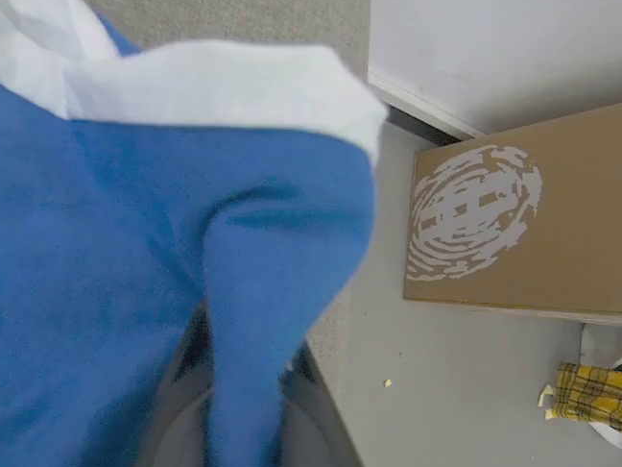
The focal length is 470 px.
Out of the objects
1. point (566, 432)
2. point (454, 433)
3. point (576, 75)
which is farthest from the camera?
point (566, 432)

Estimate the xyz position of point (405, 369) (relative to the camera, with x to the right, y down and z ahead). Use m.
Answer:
(0.152, 0.224, 0.802)

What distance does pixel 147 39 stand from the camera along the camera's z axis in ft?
0.581

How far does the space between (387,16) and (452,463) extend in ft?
2.413

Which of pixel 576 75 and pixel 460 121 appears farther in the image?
pixel 460 121

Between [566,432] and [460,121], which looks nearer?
[460,121]

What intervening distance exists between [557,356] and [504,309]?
0.471m

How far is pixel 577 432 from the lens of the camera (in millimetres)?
1088

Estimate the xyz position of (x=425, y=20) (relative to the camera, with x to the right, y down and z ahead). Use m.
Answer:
(0.126, -0.239, 0.560)

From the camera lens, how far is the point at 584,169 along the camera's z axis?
2.005 ft

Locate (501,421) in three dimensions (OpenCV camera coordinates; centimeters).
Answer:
(35.6, 35.6, 94.0)

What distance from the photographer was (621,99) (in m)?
0.674

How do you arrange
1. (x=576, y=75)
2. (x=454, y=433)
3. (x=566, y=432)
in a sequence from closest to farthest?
(x=576, y=75), (x=454, y=433), (x=566, y=432)

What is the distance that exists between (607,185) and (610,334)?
22.59 inches

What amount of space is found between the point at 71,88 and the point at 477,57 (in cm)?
59.2

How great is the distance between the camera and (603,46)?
0.572 meters

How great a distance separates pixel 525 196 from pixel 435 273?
0.170 m

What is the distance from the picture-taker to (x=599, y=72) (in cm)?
62.4

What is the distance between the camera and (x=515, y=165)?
0.673 m

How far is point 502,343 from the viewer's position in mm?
947

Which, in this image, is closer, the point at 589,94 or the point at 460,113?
the point at 589,94

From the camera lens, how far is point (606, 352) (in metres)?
1.038

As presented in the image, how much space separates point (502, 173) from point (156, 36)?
59.7 cm
